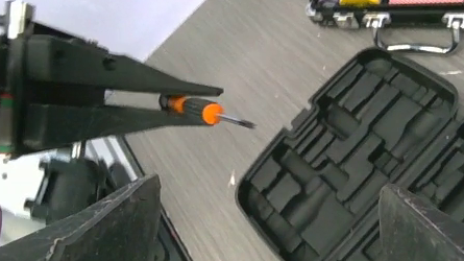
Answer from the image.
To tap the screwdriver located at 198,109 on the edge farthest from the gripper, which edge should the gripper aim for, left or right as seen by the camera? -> Left
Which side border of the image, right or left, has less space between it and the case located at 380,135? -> Right
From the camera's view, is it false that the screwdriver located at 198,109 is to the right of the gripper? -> Yes
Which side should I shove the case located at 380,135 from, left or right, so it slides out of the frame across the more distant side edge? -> Right
